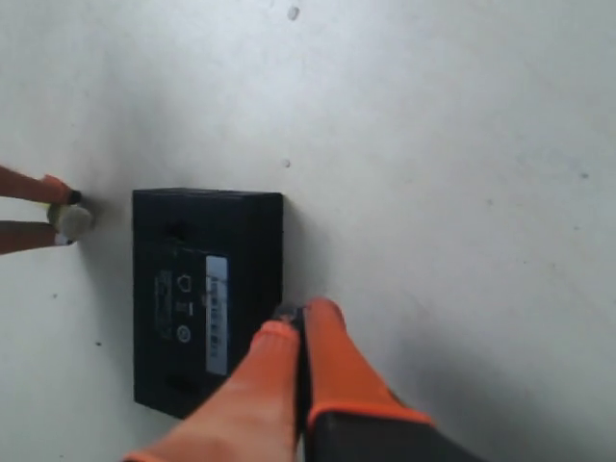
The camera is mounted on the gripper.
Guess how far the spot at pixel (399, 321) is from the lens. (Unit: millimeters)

151 millimeters

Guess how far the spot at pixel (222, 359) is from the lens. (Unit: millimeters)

159 millimeters

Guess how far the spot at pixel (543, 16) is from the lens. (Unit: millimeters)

127 millimeters

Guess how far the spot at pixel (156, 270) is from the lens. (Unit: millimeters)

172 millimeters

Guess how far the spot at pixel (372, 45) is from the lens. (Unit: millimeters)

152 millimeters

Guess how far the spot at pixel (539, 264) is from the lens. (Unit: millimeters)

130 millimeters

